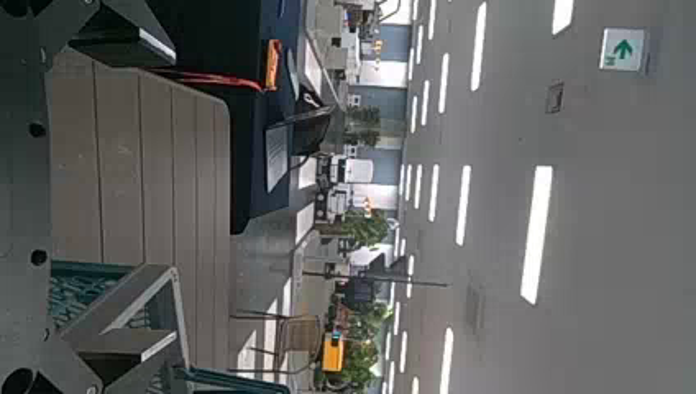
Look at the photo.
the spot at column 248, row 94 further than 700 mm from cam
Yes
